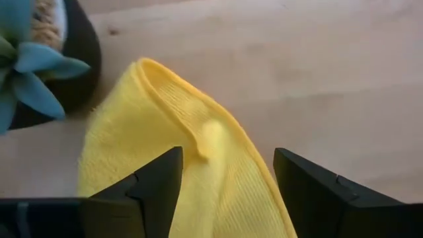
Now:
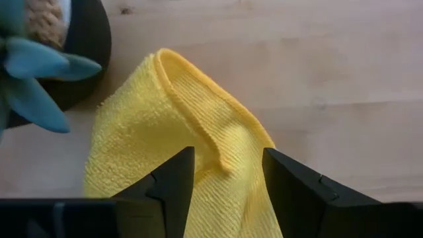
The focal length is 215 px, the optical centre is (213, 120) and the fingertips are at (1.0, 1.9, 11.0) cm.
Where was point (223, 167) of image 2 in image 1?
[201, 155]
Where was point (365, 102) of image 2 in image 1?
[326, 94]
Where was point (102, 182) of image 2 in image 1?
[95, 176]
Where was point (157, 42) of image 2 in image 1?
[141, 54]
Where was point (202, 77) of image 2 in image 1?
[179, 80]
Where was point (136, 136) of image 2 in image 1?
[124, 132]
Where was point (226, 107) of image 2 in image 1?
[202, 105]
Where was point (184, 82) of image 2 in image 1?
[164, 86]
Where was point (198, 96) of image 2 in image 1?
[177, 97]
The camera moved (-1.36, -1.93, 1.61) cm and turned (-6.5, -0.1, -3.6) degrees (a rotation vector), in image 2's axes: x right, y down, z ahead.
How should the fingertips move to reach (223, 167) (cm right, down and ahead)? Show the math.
Match in image 1: (201, 155)
Lens distortion: small
With the camera's turn undone = (201, 155) rotated by (6.5, 0.1, 3.6) degrees = (200, 130)
Shift in y = 130 - 167 = -37 px
Pixels from centre = 130 - 120 = 10 px
Depth = (focal length * move down - pixels from centre * move ahead) / shift = (215 * (-1.93) - 10 * 1.61) / (-37) = (-414.95 - 16.1) / (-37) = -431.05 / (-37) = 11.7 cm
Right of the camera = (x - centre x) * depth / focal length = (223 - 213) * 11.7 / 215 = 0.5 cm
Down from the camera = (y - centre y) * depth / focal length = (167 - 120) * 11.7 / 215 = 2.6 cm
Offset = (right, down, depth) - fingertips = (0.5, 2.6, 11.7) - (1.0, 1.9, 11.0) = (-0.5, 0.7, 0.7) cm
Between the fingers? yes
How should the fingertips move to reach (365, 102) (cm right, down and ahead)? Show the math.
Match in image 1: (326, 94)
Lens distortion: small
With the camera's turn undone = (326, 94) rotated by (6.5, 0.1, 3.6) degrees = (331, 76)
Shift in x = 331 - 365 = -34 px
Pixels from centre = 331 - 213 = 118 px
Depth = (focal length * move right - pixels from centre * move ahead) / shift = (215 * (-1.36) - 118 * 1.61) / (-34) = (-292.4 - 189.98) / (-34) = -482.38 / (-34) = 14.2 cm
Right of the camera: about 10.2 cm
Down from the camera: about -1.2 cm
Offset = (right, down, depth) - fingertips = (10.2, -1.2, 14.2) - (1.0, 1.9, 11.0) = (9.2, -3.1, 3.2) cm
Between the fingers? no
